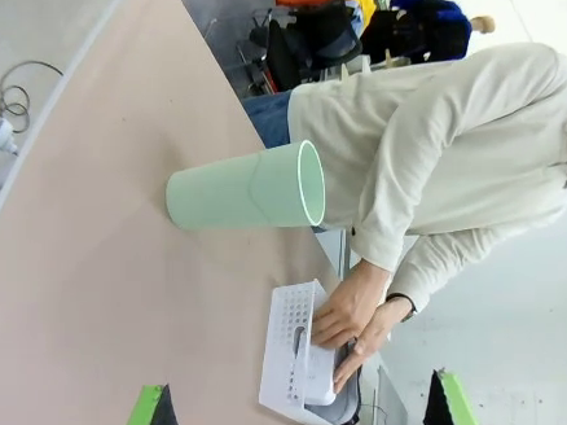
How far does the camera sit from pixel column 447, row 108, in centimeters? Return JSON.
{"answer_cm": 73.3}

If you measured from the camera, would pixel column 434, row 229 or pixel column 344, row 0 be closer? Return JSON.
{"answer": "pixel column 434, row 229"}

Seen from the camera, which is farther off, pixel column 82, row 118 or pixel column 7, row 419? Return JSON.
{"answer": "pixel column 82, row 118"}

